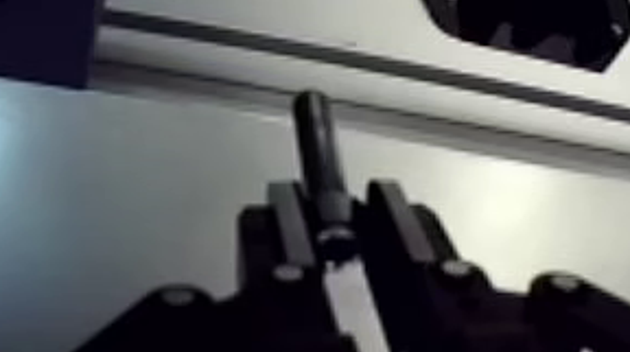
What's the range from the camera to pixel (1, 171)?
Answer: The camera is 0.402 m from pixel (1, 171).
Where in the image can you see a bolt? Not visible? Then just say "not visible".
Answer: (313, 138)
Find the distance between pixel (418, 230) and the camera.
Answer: About 0.158 m from the camera.
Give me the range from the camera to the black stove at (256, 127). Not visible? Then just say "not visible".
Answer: not visible
